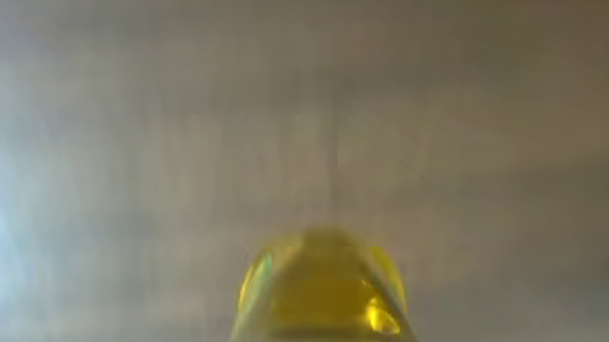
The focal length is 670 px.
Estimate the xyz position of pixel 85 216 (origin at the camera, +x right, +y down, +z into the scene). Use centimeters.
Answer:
(-11.2, 2.4, 34.9)

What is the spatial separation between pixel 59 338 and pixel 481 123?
0.244 metres

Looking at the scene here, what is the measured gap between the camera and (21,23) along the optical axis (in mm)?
356

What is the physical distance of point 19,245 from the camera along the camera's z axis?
35.1cm

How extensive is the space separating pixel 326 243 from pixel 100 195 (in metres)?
0.119

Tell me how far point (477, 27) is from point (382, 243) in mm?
119

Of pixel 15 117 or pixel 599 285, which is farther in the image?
pixel 15 117

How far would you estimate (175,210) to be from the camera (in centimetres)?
34.7

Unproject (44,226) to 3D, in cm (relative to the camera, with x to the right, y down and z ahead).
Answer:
(-13.4, 2.9, 35.0)

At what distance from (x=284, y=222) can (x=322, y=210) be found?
20mm

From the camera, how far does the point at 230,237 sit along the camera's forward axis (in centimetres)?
34.4

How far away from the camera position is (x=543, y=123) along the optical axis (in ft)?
1.108

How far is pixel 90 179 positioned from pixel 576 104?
0.251 m

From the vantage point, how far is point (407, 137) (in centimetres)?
34.2

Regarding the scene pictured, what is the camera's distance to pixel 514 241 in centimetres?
33.6

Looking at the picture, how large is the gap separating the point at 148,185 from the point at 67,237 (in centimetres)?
5.0

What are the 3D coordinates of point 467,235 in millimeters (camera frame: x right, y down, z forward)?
(83, 33, 337)

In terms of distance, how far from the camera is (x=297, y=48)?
34.7 centimetres

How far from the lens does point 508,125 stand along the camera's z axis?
1.112 feet
